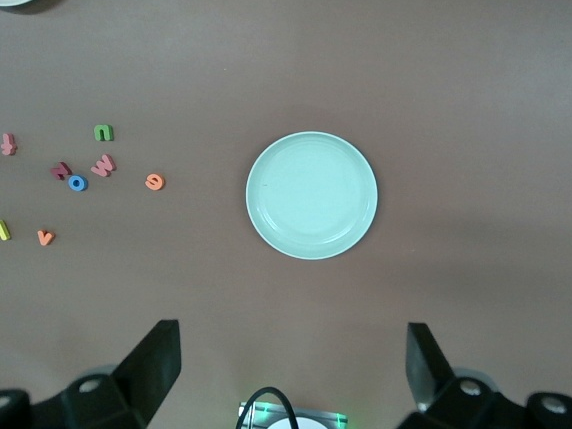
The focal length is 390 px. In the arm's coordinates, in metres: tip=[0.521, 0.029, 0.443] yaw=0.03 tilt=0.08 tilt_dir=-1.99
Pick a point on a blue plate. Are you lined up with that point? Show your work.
Blue plate: pixel (312, 189)
Where the gripper would land: (322, 175)
Error right in the picture: about -0.017 m
Error up in the picture: about -0.023 m
Picture right, in the arm's axes = (cos(yaw), sin(yaw)) = (cos(0.03), sin(0.03)) = (1.000, 0.030)
Picture up, in the arm's axes = (-sin(yaw), cos(yaw)) = (-0.030, 1.000)
Move = error right * picture right + error up * picture up = -0.017 * (1.000, 0.030) + (-0.023) * (-0.030, 1.000) = (-0.016, -0.024) m
Goal = tip + move = (0.521, 0.029) + (-0.016, -0.024) = (0.505, 0.005) m
Length of the move = sqrt((-0.016)^2 + (-0.024)^2) = 0.029 m
Lined up (within 0.02 m)? 0.029 >= 0.02, so no
